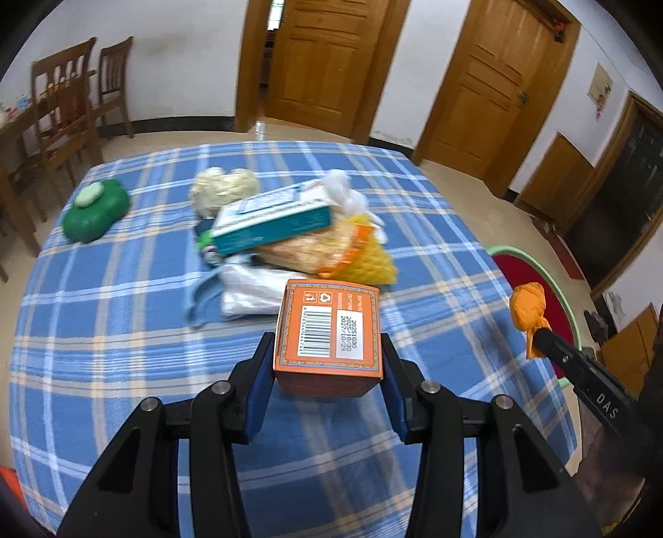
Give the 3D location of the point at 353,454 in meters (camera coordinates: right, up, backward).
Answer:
(0.015, -0.113, -0.130)

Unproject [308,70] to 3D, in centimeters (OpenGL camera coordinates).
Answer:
(-15.8, 154.8, -148.3)

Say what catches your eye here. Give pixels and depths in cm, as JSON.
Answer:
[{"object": "white plastic bag", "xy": [252, 290], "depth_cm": 16.3}, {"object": "teal-and-white carton", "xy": [271, 222], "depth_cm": 17.0}, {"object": "cream crumpled wad", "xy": [223, 188], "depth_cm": 20.0}, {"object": "orange box", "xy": [327, 331], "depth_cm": 10.0}]

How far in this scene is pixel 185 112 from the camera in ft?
4.667

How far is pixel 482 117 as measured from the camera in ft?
5.045

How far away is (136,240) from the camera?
0.645ft

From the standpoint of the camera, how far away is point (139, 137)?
1.430 meters

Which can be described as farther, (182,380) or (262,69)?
(262,69)

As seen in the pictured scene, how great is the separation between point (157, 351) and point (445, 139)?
227.6 centimetres

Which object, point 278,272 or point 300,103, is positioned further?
point 300,103

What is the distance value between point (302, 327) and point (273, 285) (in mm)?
71

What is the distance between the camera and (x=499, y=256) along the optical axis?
0.347 meters

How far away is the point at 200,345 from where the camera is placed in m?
0.156

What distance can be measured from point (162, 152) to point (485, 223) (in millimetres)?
1793

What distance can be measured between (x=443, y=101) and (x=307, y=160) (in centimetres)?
167.3

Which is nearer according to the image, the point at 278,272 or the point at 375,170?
the point at 278,272

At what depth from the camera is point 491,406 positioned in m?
0.062

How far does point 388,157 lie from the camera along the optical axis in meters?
0.403
